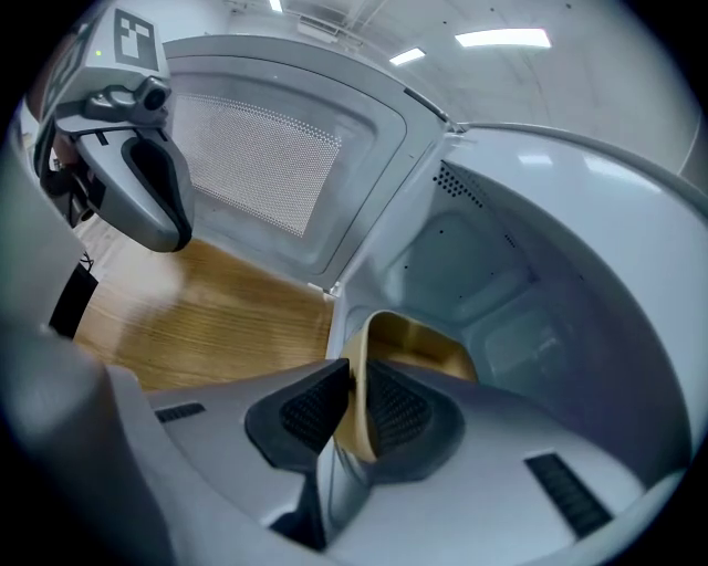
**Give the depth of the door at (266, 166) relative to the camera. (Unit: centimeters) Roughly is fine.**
14 centimeters.

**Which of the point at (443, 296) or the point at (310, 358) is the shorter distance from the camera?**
The point at (310, 358).

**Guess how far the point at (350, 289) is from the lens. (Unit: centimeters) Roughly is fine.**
21 centimeters.

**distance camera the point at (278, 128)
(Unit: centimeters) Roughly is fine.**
11 centimeters.

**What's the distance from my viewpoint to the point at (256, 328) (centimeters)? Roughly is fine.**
17 centimeters.

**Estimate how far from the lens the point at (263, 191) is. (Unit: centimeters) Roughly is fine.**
16 centimeters.

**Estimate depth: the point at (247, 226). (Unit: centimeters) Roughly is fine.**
19 centimeters.

